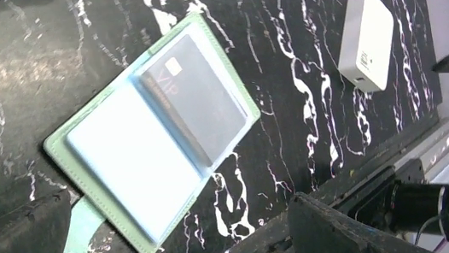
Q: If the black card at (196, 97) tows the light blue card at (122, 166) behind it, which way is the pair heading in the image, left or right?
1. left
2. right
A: 2
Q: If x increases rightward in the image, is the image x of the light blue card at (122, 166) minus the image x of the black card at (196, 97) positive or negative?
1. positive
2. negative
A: 2
